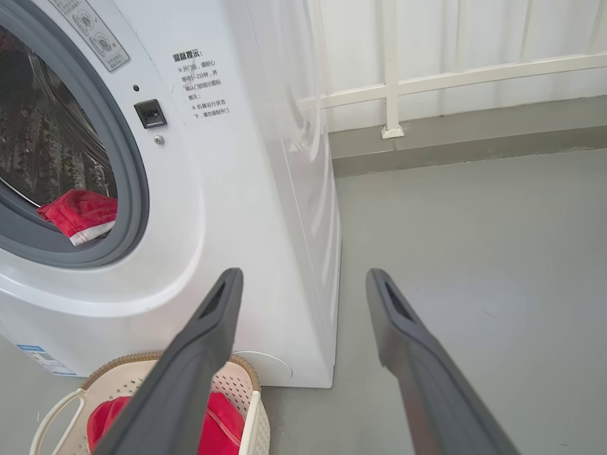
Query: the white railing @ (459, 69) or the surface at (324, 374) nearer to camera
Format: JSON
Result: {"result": "surface at (324, 374)"}
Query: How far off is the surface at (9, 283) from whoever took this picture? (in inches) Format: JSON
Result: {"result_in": 17.3}
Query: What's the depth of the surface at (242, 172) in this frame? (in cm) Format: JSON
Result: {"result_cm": 27.2}
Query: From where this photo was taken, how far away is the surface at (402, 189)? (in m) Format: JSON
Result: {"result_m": 1.022}
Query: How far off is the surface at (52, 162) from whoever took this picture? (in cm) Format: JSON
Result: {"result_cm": 63.6}
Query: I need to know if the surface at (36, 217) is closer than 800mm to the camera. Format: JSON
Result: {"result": true}
